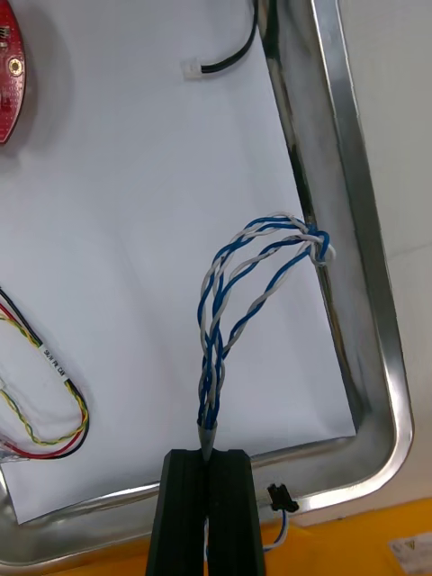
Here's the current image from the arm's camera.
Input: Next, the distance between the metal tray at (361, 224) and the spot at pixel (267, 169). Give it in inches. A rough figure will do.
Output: 2 inches
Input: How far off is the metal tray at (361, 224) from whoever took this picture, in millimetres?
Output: 157 millimetres
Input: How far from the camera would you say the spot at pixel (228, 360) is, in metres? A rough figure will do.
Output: 0.20 metres
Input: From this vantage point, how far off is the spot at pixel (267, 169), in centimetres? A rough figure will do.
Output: 18 centimetres
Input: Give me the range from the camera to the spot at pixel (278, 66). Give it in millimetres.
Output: 168 millimetres
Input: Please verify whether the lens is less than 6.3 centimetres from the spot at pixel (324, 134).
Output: No
